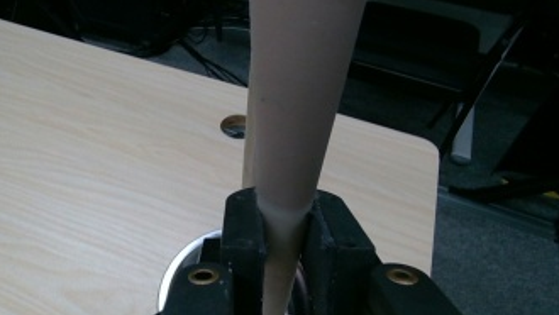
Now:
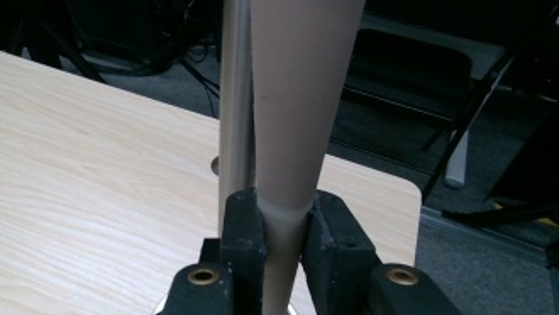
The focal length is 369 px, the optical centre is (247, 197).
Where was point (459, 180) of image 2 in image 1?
[466, 156]
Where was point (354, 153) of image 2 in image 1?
hidden
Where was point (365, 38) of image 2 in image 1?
[369, 11]
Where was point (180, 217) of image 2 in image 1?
[191, 177]
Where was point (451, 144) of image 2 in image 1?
[457, 120]
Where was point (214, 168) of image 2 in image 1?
[224, 129]
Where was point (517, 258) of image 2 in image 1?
[525, 233]
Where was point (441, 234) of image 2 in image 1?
[448, 210]
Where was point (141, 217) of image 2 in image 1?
[150, 177]
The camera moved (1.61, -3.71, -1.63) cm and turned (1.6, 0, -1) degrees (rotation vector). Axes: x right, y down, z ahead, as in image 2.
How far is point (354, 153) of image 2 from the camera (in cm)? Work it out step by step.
Match in image 1: hidden, so can't triangulate
Estimated depth ~ 149.3 cm
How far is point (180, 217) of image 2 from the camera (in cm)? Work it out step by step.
Match in image 1: (191, 177)
Lens distortion: small
Corrected for the turn = (191, 177) rotated by (-1.6, 0, 1) degrees = (191, 186)
Disparity in y = 186 - 217 = -31 px
Pixels from centre = 186 - 197 = -11 px
Depth = (focal length * move down - pixels from centre * move ahead) / disparity = (369 * (-3.71) - (-11) * (-1.63)) / (-31) = (-1368.99 - 17.93) / (-31) = -1386.92 / (-31) = 44.7 cm
